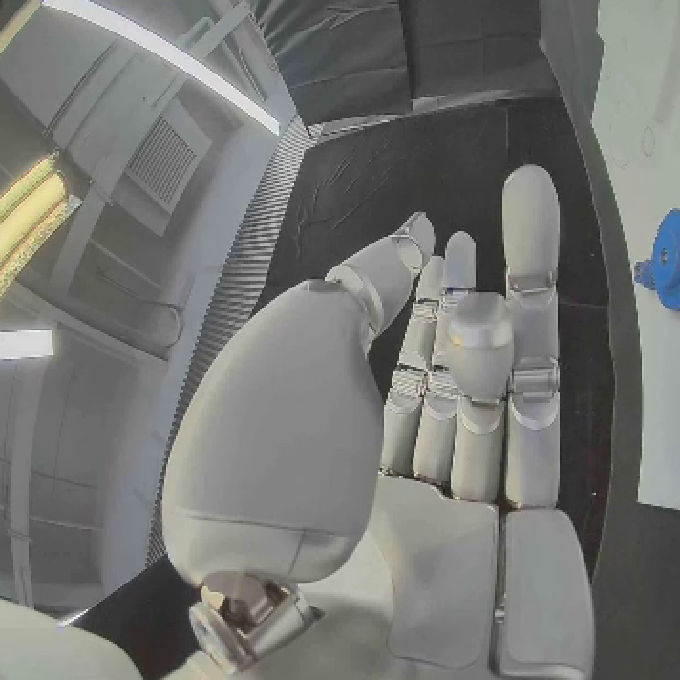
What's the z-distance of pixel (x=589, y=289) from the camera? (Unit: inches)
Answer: 22.3 inches
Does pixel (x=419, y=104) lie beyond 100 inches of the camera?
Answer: no
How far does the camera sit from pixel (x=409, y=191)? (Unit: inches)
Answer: 36.2 inches
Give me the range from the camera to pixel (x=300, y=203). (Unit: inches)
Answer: 47.9 inches
